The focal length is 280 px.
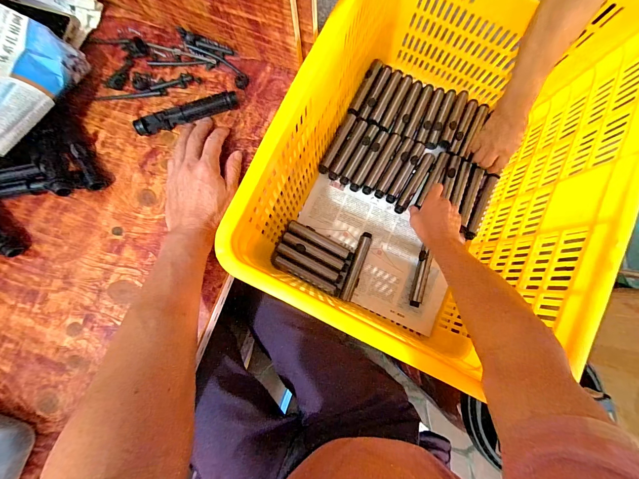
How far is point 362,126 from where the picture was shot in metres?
0.62

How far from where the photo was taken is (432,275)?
0.59 metres

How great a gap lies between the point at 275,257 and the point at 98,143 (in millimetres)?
337

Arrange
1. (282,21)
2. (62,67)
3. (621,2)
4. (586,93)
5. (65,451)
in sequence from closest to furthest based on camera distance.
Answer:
(65,451) < (282,21) < (62,67) < (621,2) < (586,93)

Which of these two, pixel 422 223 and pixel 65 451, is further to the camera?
pixel 422 223

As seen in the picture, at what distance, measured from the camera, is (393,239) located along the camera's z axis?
0.61m

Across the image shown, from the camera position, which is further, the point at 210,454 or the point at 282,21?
the point at 210,454

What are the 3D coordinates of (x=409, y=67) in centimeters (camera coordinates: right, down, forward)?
(21.2, -40.6, 65.7)

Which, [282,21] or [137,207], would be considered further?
[137,207]

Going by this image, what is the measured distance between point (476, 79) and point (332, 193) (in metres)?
0.40

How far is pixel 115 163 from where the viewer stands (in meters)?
0.40

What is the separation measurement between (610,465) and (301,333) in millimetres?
399

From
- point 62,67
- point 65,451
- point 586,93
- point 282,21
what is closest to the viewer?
point 65,451

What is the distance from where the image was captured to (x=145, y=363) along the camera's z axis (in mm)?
224

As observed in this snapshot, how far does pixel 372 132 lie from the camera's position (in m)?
0.62

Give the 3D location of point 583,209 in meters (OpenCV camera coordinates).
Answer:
(0.359, -0.041, 0.378)

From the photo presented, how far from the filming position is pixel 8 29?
1.122 ft

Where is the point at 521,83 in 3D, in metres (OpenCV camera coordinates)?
(0.335, -0.258, 0.460)

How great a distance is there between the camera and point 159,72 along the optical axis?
1.338 ft

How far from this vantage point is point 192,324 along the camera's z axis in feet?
0.93

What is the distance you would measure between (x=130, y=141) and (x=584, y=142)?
2.278 ft

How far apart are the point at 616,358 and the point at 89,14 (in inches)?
48.00

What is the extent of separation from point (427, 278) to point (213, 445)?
485 mm
